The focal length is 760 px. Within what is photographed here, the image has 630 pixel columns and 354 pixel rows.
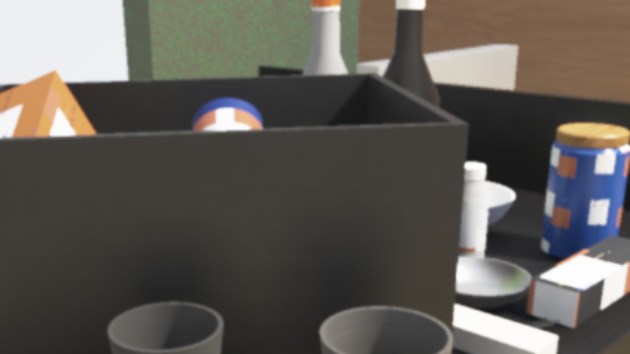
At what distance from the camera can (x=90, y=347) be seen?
557 millimetres

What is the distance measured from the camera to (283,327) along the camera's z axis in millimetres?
576

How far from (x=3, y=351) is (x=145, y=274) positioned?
0.406 ft

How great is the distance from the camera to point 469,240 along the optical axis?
0.890 metres

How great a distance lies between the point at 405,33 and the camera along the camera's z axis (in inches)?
33.93

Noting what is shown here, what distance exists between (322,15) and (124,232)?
1.327ft

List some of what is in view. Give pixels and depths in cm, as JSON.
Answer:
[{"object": "box", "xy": [590, 280], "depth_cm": 75.4}, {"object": "block", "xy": [502, 341], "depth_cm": 65.8}]

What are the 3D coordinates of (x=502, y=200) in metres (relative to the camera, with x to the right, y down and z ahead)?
(0.249, 0.032, 1.040)

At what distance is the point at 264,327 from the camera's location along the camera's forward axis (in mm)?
573

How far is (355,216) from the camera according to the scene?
56.1cm

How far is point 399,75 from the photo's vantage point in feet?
2.835

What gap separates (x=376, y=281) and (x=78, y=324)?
22.6 centimetres

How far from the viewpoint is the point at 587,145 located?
86.8cm

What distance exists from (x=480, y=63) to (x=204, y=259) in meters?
2.108

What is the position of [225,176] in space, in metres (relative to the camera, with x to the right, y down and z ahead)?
(-0.063, 0.000, 0.540)
